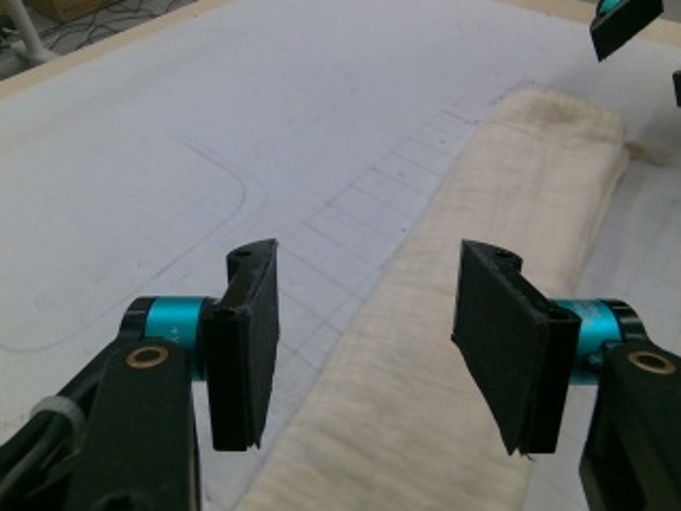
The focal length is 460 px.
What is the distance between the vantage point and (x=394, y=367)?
0.186 meters

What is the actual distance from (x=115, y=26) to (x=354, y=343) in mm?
2236

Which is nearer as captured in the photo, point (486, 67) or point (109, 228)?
point (109, 228)

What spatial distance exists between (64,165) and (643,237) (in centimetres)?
32.7

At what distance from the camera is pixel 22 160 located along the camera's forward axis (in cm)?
27.7

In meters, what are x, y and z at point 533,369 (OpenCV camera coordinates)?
(0.030, 0.018, 0.072)

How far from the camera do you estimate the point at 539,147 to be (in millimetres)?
252

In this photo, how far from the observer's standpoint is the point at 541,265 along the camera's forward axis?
204 millimetres

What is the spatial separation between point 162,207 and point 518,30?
1.106 ft

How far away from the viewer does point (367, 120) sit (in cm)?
30.7

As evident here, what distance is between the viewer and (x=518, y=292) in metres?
0.080

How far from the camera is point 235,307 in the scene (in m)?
0.074

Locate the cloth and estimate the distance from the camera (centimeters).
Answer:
(422,314), 20.1 centimeters

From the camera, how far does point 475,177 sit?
0.238 m

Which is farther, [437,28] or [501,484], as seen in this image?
[437,28]

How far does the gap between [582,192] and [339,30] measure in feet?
0.860

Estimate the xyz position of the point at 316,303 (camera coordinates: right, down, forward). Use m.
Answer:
(-0.011, 0.021, 0.207)
